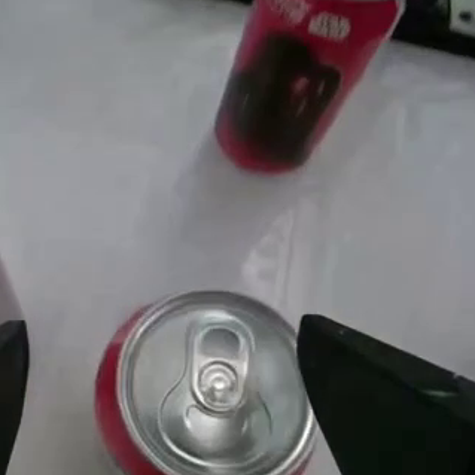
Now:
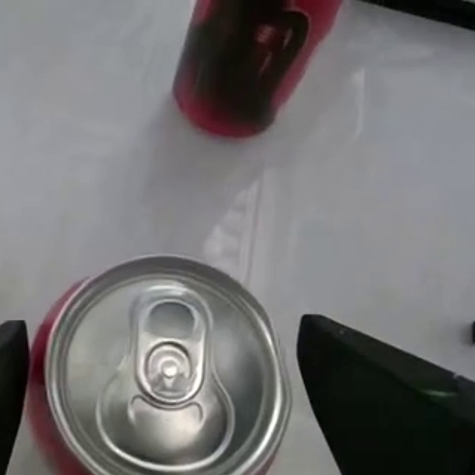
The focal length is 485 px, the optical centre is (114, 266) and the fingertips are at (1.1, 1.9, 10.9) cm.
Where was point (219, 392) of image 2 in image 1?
[260, 403]
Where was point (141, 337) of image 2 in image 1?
[195, 357]
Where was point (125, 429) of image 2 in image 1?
[182, 432]
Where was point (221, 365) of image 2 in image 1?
[261, 381]
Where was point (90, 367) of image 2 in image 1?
[152, 380]
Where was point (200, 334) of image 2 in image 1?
[244, 355]
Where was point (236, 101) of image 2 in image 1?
[272, 145]
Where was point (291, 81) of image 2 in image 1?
[323, 126]
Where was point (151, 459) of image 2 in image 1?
[203, 458]
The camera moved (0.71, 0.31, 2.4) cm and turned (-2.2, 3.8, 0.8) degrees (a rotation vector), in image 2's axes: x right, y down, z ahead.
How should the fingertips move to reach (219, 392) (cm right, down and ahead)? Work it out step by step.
Match in image 1: (260, 403)
Lens distortion: small
Corrected for the turn = (260, 403) rotated by (2.2, -3.8, -0.8) degrees = (226, 379)
Disparity in y = 379 - 392 = -13 px
Pixels from centre = 379 - 266 = 113 px
Depth = (focal length · move down - pixels from centre · move ahead) / disparity = (485 · 0.31 - 113 · 2.4) / (-13) = (150.35 - 271.2) / (-13) = -120.85 / (-13) = 9.3 cm
Right of the camera = (x - centre x) · depth / focal length = (219 - 114) · 9.3 / 485 = 2.0 cm
Down from the camera = (y - centre y) · depth / focal length = (392 - 266) · 9.3 / 485 = 2.4 cm
From the fingertips = (right, down, depth) - fingertips = (2.0, 2.4, 9.3) - (1.1, 1.9, 10.9) = (0.9, 0.5, -1.6) cm
Between the fingers? yes
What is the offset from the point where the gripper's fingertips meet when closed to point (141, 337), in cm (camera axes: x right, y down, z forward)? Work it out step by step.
Match in image 1: (195, 357)
Lens distortion: small
Corrected for the turn = (195, 357) rotated by (2.2, -3.8, -0.8) degrees = (163, 336)
Disparity in x = 163 - 141 = 22 px
Pixels from centre = 163 - 114 = 49 px
Depth = (focal length · move right - pixels from centre · move ahead) / disparity = (485 · 0.71 - 49 · 2.4) / 22 = (344.35 - 117.6) / 22 = 226.75 / 22 = 10.3 cm
Right of the camera = (x - centre x) · depth / focal length = (141 - 114) · 10.3 / 485 = 0.6 cm
Down from the camera = (y - centre y) · depth / focal length = (337 - 266) · 10.3 / 485 = 1.5 cm
From the fingertips = (right, down, depth) - fingertips = (0.6, 1.5, 10.3) - (1.1, 1.9, 10.9) = (-0.5, -0.4, -0.6) cm
Between the fingers? yes
